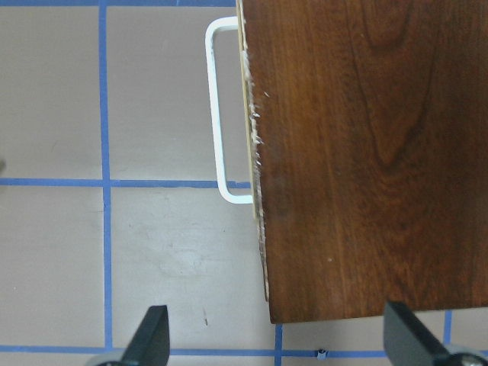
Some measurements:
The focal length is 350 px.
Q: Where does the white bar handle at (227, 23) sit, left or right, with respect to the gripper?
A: Left.
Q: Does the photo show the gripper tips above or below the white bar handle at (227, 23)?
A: Below.
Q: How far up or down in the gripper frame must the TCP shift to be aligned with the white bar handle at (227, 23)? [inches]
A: Up: 7.3 in.
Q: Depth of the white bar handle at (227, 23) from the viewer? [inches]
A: Approx. 12.7 in.
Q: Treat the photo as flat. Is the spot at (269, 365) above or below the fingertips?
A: Below.
